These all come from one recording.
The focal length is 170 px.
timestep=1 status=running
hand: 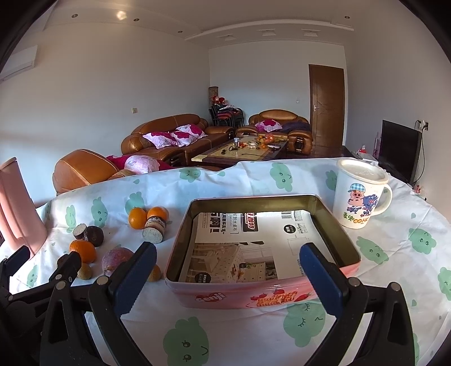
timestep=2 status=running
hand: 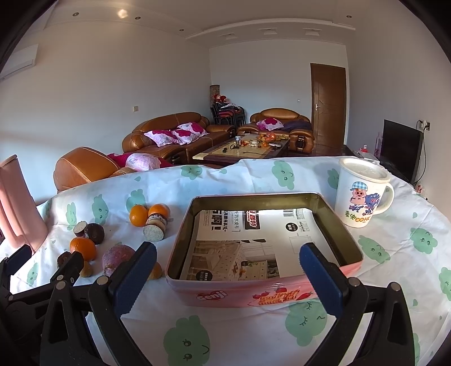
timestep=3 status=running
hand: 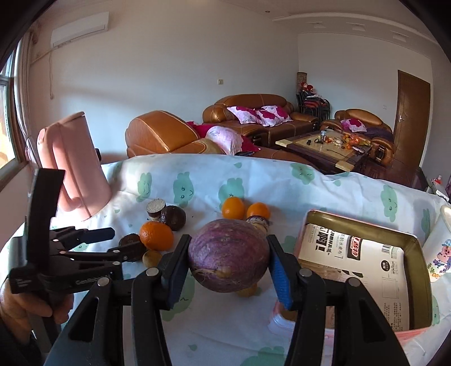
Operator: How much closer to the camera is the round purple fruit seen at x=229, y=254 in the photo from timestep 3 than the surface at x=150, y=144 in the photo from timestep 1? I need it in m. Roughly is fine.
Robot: 2.2
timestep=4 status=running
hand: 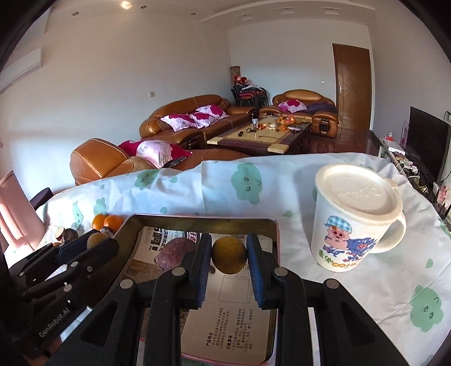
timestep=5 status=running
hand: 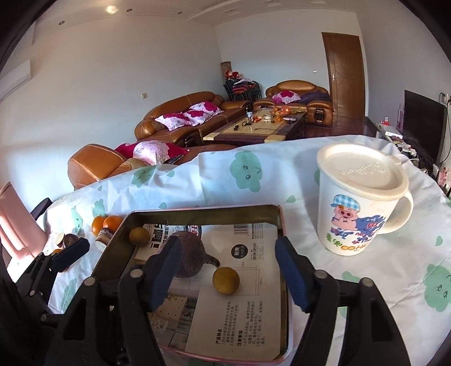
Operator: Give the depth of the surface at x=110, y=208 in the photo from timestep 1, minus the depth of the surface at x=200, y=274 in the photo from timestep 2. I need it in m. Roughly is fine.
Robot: 0.1
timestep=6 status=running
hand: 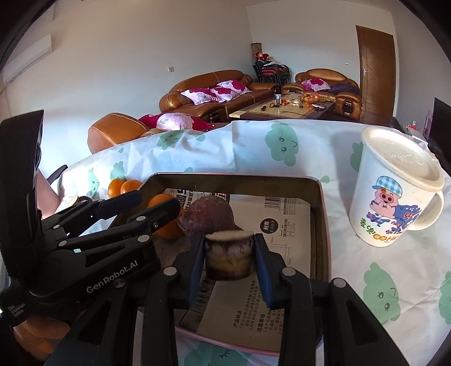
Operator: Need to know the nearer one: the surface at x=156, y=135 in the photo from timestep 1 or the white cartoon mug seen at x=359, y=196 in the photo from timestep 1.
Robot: white cartoon mug seen at x=359, y=196 in the photo from timestep 1
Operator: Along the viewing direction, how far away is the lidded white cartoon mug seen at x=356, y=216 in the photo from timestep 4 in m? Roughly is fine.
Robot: 0.1
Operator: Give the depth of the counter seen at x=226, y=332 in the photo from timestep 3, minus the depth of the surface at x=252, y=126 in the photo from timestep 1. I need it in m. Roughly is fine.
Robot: -3.4
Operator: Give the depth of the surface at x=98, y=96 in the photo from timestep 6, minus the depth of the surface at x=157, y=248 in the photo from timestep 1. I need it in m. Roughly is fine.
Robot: 1.3
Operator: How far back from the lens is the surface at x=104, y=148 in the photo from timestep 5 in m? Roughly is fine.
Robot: 1.1
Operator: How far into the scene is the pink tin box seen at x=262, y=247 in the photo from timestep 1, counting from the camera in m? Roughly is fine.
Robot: 0.2
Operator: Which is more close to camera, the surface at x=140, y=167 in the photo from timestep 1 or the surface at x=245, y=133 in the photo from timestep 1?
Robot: surface at x=140, y=167 in the photo from timestep 1
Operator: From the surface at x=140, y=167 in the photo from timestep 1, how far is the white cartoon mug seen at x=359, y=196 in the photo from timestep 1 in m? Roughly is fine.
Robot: 1.4
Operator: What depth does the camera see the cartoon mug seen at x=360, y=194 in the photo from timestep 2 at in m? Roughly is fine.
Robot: 0.2
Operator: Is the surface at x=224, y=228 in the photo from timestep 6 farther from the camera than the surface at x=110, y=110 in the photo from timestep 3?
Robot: nope
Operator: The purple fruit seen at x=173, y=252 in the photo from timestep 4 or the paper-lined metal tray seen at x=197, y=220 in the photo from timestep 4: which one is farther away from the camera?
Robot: paper-lined metal tray
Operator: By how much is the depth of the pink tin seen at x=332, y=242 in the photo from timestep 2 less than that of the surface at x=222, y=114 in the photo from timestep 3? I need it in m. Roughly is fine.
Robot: 2.1
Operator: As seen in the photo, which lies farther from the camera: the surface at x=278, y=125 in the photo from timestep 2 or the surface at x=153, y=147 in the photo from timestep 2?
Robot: surface at x=278, y=125 in the photo from timestep 2
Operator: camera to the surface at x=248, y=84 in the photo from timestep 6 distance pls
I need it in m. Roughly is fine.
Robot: 3.0
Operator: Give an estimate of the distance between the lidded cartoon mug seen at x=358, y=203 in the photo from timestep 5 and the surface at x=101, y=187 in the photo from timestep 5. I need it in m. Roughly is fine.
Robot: 0.4
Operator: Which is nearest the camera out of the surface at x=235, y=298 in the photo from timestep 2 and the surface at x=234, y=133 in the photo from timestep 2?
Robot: surface at x=235, y=298 in the photo from timestep 2
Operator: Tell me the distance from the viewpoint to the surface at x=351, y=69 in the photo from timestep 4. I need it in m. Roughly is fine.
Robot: 2.3
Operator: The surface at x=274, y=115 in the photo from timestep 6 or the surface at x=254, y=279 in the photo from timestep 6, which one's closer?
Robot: surface at x=254, y=279 in the photo from timestep 6
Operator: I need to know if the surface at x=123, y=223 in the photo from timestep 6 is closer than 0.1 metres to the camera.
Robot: nope
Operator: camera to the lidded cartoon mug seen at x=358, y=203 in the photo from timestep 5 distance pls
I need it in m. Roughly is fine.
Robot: 0.1
